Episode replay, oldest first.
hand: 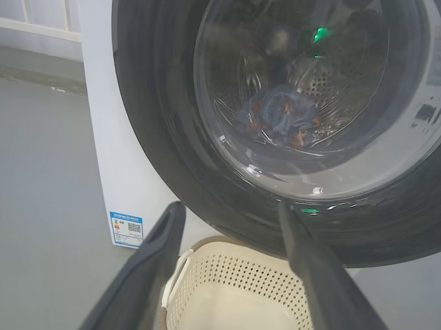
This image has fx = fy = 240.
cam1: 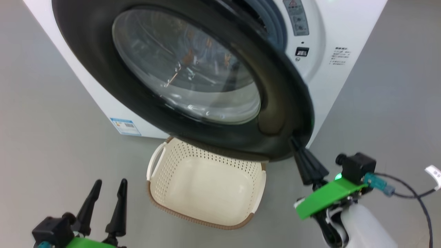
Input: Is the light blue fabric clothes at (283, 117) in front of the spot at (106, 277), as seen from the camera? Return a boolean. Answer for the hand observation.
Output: True
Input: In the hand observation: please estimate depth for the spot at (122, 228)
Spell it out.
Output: Five hundred twenty-three millimetres
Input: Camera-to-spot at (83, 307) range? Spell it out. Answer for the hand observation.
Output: Four hundred seventy millimetres
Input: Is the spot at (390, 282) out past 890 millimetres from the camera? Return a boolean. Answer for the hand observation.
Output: False
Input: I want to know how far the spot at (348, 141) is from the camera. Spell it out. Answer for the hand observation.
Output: Three hundred ninety millimetres
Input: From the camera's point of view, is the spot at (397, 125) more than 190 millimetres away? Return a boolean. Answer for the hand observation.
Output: True
